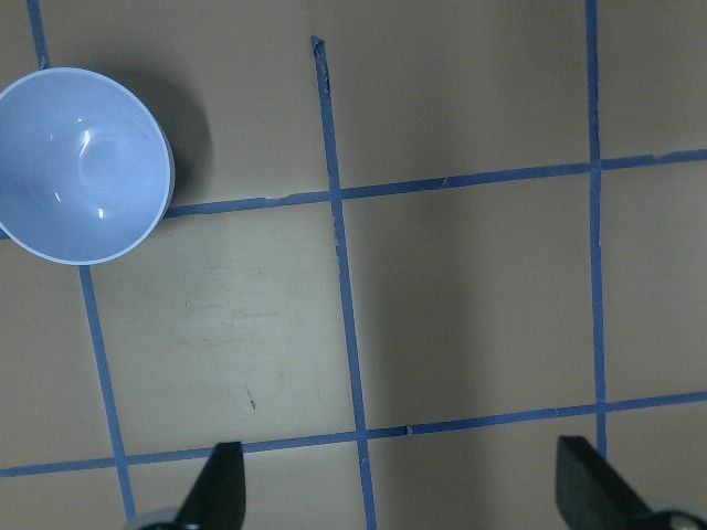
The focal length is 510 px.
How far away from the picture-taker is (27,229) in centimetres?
41.1

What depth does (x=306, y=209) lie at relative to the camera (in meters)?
0.472

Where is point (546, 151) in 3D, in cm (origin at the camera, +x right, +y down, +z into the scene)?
(17.4, -10.6, 46.9)

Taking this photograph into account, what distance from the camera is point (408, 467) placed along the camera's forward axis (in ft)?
1.689

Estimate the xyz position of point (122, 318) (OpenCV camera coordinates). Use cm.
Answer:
(-22.2, 4.9, 48.4)

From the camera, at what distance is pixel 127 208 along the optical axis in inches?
18.05

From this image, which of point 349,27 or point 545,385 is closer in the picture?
point 349,27

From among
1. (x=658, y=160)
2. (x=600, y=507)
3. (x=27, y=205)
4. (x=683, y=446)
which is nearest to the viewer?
(x=600, y=507)

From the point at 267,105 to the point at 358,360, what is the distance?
0.252 meters

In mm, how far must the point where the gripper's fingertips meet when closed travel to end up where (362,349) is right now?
335

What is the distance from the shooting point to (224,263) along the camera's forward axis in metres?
0.479

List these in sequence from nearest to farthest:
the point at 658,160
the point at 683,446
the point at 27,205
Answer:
the point at 27,205 < the point at 658,160 < the point at 683,446

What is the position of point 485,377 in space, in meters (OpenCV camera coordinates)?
(0.126, 0.108, 0.502)

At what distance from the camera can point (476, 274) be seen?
485 mm

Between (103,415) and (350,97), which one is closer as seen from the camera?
(350,97)

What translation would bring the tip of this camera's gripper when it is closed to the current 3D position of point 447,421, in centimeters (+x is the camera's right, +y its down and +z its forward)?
(7.8, 9.6, 34.8)

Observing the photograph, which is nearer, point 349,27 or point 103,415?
point 349,27

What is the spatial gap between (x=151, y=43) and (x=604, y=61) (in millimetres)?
399

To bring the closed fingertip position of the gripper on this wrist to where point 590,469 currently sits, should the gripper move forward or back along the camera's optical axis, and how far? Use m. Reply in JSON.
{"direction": "back", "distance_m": 0.036}

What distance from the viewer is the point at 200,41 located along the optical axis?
0.447m

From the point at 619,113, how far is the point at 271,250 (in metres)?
0.340

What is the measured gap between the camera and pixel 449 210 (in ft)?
1.560

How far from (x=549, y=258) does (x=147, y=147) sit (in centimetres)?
38.0

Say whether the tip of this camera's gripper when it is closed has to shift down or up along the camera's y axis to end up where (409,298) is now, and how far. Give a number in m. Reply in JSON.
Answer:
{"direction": "up", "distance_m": 0.027}

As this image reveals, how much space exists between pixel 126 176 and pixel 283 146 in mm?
142

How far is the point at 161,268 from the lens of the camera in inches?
18.82

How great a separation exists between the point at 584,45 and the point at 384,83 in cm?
18.1
